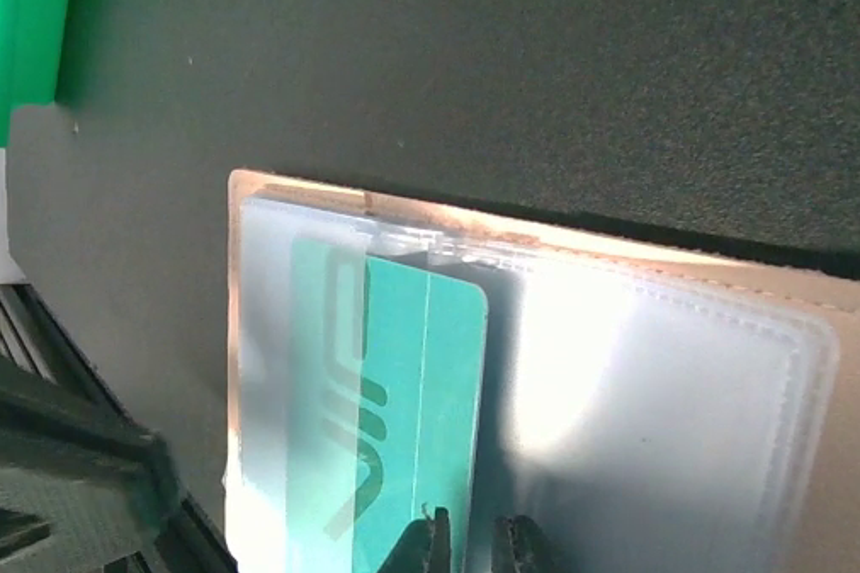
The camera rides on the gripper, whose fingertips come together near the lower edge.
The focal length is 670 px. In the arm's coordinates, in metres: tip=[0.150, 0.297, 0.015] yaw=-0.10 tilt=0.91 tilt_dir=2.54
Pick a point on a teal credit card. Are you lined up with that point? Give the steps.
Teal credit card: pixel (388, 335)
Spot straight below the gripper: (488, 546)
Offset right in the picture ≈ -0.019 m
Offset up in the picture ≈ 0.030 m
Picture right, in the arm's axes = (cos(yaw), sin(yaw)) = (cos(-0.10), sin(-0.10)) = (0.995, -0.100)
Picture up, in the arm's axes = (-sin(yaw), cos(yaw)) = (0.100, 0.995)
Move = offset right × picture right + offset up × picture up = -0.019 × (0.995, -0.100) + 0.030 × (0.100, 0.995) = (-0.016, 0.032) m
Goal = tip + move = (0.150, 0.297) + (-0.016, 0.032) = (0.134, 0.329) m
Distance to move = √((-0.016)² + 0.032²) = 0.036 m
Lined up (within 0.02 m)? 0.036 ≥ 0.02, so no
